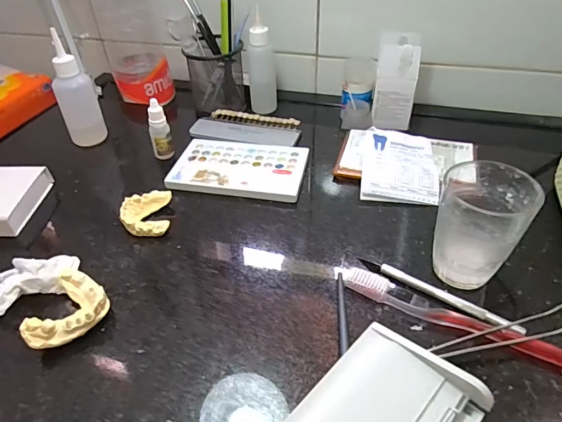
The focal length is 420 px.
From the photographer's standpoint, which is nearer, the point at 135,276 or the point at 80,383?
the point at 80,383

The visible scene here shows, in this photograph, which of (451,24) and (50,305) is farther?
(451,24)

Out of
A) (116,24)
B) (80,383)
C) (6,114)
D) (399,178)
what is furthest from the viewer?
(6,114)

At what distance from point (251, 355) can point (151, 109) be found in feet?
1.021

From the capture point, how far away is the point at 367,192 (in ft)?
1.480

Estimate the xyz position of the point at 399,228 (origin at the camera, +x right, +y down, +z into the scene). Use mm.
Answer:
(117, 17, 422)

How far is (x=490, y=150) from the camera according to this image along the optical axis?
63.9cm

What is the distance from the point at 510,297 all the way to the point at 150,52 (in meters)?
0.588

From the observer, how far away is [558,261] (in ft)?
1.275

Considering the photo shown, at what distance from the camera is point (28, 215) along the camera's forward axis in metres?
0.444

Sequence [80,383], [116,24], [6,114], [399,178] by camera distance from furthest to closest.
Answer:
[6,114] → [116,24] → [399,178] → [80,383]

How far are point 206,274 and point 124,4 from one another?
44.7 centimetres

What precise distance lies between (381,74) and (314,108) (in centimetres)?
16.0

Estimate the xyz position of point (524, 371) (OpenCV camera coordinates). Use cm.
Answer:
(17.5, 11.5, 31.0)

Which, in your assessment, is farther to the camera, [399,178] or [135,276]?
[399,178]

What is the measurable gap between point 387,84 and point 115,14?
0.398 meters

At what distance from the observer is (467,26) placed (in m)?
0.725

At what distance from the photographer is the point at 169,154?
1.737 ft

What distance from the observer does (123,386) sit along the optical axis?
0.991 ft

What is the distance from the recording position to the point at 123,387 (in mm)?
301

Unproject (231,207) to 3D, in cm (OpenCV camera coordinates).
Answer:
(-5.3, -0.3, 44.4)

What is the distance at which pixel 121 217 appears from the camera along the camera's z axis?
16.55 inches

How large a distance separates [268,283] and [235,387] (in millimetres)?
98
